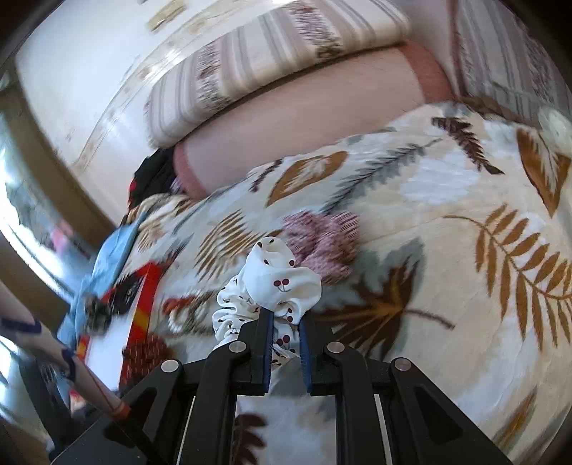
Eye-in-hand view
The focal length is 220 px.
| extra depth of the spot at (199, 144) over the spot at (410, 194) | 31.0 cm |
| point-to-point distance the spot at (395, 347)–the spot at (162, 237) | 55.7 cm |
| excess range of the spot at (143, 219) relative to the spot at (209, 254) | 31.1 cm |
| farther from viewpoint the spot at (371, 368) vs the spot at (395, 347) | The spot at (395, 347) |
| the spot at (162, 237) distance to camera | 51.2 cm |
